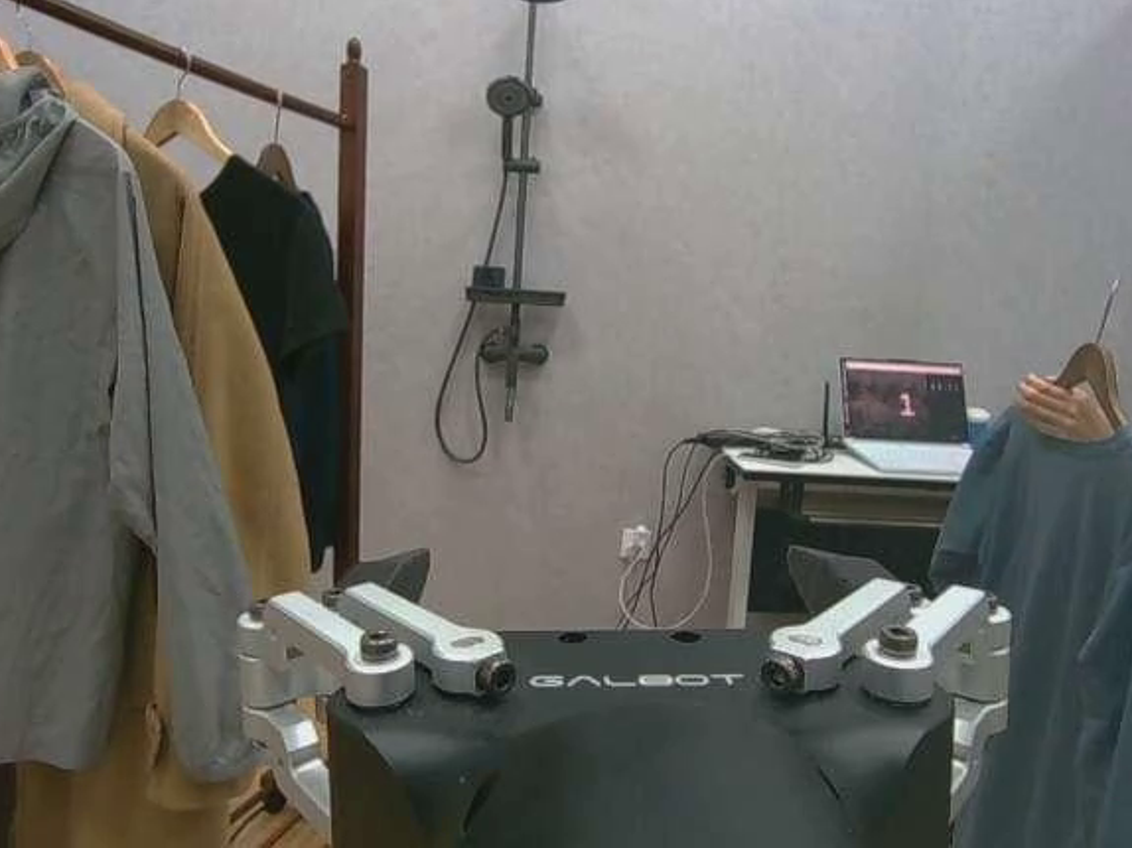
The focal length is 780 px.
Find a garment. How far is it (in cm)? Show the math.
Pixel: (75, 454)
Endpoints: (73, 113), (104, 751)
Size in the image = √((104 − 73)² + (751 − 113)²) = 639 px
Real size ≈ 64.1 cm
Distance from the camera = focal length × real size ÷ size in the image = 780 × 64.1 ÷ 639 = 78.2 cm
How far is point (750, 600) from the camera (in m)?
2.12
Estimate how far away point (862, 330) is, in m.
2.31
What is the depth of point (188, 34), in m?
2.18
